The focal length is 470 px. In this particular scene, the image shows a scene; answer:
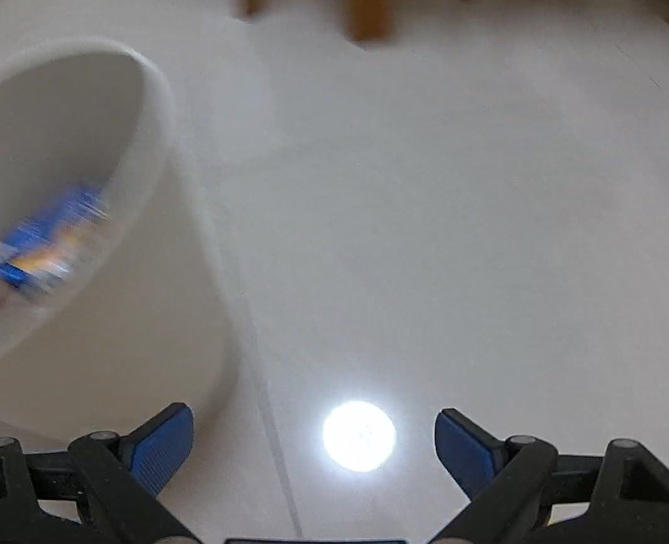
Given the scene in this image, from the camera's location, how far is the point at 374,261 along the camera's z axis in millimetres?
476

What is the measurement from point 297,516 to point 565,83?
693 mm

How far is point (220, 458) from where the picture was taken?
1.251 ft

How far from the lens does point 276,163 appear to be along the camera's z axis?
0.552 meters

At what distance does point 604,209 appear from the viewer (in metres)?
0.502

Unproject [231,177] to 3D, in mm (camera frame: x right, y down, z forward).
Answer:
(-123, -115, 547)

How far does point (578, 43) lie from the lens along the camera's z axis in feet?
2.285

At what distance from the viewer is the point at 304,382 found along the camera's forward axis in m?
0.415

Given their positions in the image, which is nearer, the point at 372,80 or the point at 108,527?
the point at 108,527

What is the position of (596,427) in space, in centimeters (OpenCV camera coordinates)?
(24.7, 14.1, 37.3)

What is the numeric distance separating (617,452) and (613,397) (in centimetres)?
38.6

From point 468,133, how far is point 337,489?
447mm

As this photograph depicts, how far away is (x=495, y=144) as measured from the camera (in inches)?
21.92

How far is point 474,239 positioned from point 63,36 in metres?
0.956

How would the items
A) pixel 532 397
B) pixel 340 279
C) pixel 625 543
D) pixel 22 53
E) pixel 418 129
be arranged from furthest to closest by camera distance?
pixel 22 53 > pixel 418 129 > pixel 340 279 > pixel 532 397 > pixel 625 543

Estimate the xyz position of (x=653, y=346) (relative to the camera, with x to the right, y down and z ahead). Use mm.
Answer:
(340, 72, 411)

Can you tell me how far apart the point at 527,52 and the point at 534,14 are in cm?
16.3

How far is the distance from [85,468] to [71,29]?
1.102 metres

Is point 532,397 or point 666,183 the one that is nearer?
point 532,397

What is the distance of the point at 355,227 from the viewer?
49.8 centimetres

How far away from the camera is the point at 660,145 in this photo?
562 mm

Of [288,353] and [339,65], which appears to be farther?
[339,65]

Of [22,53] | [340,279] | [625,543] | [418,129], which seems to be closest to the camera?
[625,543]
